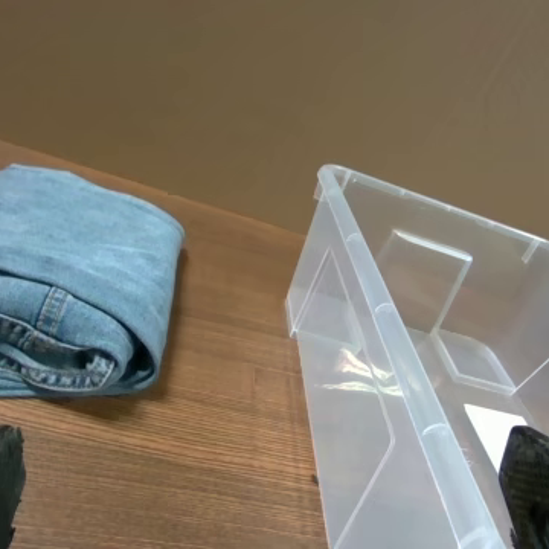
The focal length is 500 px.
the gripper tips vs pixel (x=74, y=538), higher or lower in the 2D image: higher
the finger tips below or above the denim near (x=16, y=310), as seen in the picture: below
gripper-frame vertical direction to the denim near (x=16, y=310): down
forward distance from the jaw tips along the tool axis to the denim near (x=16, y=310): 7 inches
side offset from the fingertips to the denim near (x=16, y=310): left by 6 inches
